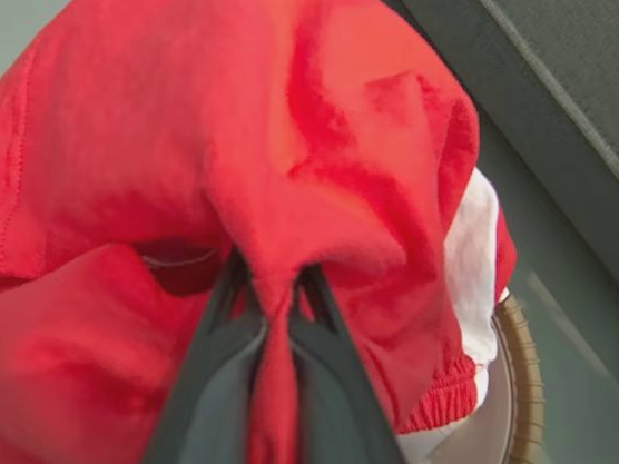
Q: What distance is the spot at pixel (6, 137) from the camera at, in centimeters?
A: 13.5
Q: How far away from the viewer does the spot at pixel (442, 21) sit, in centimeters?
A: 39.6
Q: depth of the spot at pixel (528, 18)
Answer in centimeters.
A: 33.9
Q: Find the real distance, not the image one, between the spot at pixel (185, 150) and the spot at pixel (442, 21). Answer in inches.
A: 13.6
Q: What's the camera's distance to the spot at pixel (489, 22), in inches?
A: 14.2
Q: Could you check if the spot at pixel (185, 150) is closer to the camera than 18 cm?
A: yes
